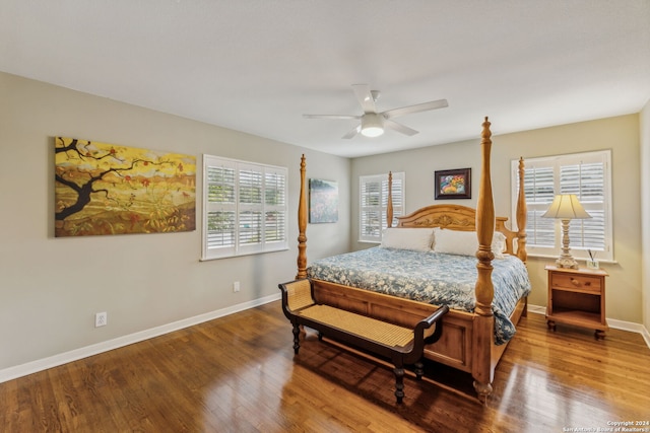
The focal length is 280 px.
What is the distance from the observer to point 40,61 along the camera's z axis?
216 centimetres

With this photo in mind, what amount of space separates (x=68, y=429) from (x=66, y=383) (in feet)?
2.15

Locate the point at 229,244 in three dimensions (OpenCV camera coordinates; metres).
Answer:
(-1.32, 0.39, 3.88)

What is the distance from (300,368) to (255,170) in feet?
9.12

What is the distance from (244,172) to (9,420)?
3107 millimetres

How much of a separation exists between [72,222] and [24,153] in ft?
2.21

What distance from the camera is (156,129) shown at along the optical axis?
3.21 metres

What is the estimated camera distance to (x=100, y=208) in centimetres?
278

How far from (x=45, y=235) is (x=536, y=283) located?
5626 mm

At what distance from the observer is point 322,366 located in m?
2.53

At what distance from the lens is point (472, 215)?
4.17 metres

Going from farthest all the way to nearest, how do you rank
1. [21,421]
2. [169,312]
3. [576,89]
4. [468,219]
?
[468,219], [169,312], [576,89], [21,421]

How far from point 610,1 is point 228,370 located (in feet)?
11.9

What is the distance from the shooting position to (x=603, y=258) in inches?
135

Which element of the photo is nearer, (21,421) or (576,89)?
(21,421)

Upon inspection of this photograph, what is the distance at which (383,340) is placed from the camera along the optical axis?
220 centimetres

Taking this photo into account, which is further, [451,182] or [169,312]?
[451,182]

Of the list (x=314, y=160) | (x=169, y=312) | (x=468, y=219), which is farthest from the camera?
(x=314, y=160)

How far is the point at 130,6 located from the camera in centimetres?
160

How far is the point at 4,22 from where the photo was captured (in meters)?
1.72

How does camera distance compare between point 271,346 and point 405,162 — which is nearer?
point 271,346

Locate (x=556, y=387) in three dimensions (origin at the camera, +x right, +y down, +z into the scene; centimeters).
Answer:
(181, 135, 220)

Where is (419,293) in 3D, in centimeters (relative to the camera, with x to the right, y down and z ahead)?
(82, 67, 243)
